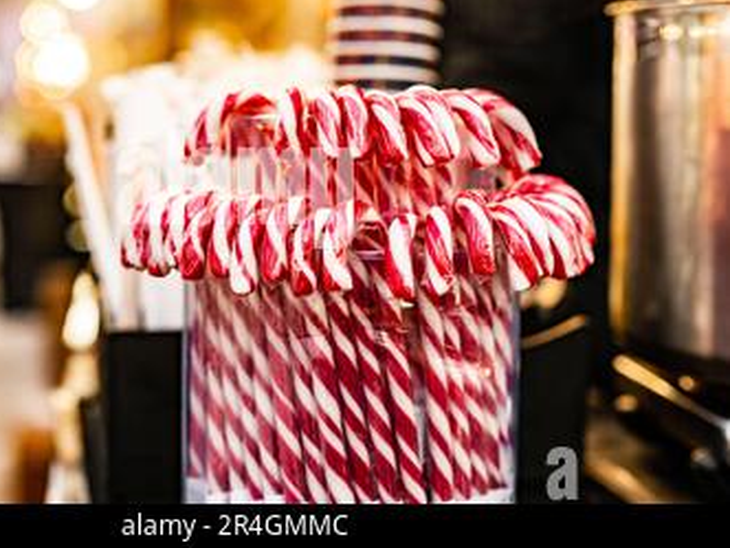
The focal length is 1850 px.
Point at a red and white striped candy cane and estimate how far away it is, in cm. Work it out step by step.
Location: (284, 368)
Opposite edges: (275, 205), (304, 500)
Span in the image = √((304 − 275)² + (500 − 205)²) = 296 px
True span ≈ 12.2 cm
Distance = focal length × true span ÷ span in the image = 1850 × 12.2 ÷ 296 = 76.2 cm
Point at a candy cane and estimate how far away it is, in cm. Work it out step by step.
Location: (346, 348)
Opposite edges: (335, 210), (361, 500)
Span in the image = √((361 − 335)² + (500 − 210)²) = 291 px
True span ≈ 11.8 cm
Distance = focal length × true span ÷ span in the image = 1850 × 11.8 ÷ 291 = 75.0 cm
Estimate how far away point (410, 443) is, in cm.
75.7
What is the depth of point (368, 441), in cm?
76.0
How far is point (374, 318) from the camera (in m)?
0.750
